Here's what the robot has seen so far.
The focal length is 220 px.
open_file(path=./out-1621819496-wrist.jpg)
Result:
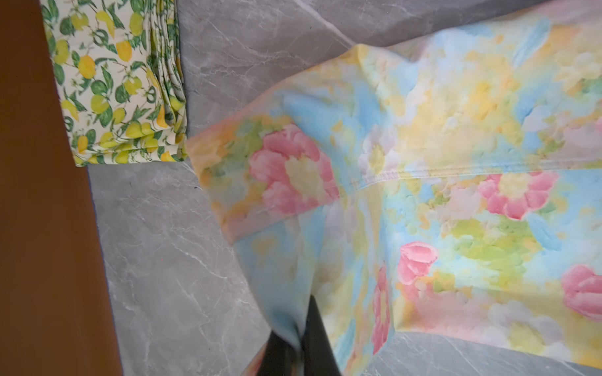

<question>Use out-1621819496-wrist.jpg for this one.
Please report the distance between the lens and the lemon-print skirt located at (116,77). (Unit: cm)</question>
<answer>It's 24.4 cm away.</answer>
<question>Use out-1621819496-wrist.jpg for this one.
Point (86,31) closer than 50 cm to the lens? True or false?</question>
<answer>true</answer>
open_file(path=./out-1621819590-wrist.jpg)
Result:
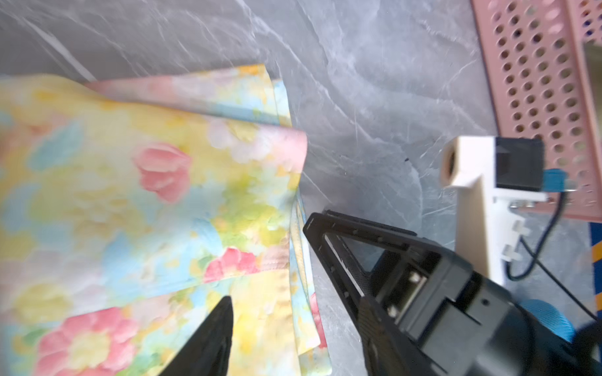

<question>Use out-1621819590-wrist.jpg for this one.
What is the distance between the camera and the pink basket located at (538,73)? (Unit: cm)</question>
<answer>Its depth is about 25.5 cm.</answer>
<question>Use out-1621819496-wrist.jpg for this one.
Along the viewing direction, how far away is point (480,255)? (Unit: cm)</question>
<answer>17.5 cm or so.</answer>
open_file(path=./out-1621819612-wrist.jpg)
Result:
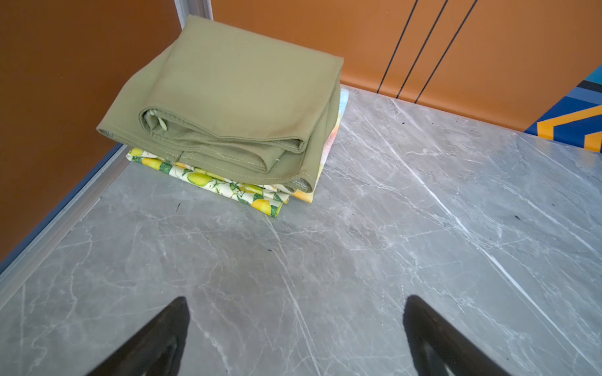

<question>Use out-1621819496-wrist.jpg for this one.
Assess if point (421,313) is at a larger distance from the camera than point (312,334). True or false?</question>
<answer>true</answer>
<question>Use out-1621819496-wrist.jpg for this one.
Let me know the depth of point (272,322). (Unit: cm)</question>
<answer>It's about 7.1 cm away.</answer>
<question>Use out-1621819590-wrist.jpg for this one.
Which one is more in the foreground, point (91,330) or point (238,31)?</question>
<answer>The closer one is point (91,330).</answer>
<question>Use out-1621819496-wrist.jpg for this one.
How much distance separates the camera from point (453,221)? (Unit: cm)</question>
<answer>Looks like 17.7 cm.</answer>
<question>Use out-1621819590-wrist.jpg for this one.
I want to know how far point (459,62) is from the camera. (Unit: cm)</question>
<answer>About 28.0 cm from the camera.</answer>
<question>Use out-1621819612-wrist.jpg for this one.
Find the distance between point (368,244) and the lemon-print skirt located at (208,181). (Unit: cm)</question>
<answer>roughly 17.9 cm</answer>
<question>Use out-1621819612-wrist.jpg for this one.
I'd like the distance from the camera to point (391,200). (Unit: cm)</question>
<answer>About 26.6 cm from the camera.</answer>
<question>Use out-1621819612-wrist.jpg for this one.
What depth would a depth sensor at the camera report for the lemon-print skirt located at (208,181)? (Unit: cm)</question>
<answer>Estimated at 23.2 cm.</answer>
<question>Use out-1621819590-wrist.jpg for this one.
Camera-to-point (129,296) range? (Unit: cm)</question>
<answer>It's about 13.6 cm away.</answer>
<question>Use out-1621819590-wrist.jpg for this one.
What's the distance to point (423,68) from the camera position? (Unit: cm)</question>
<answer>Maybe 25.8 cm.</answer>
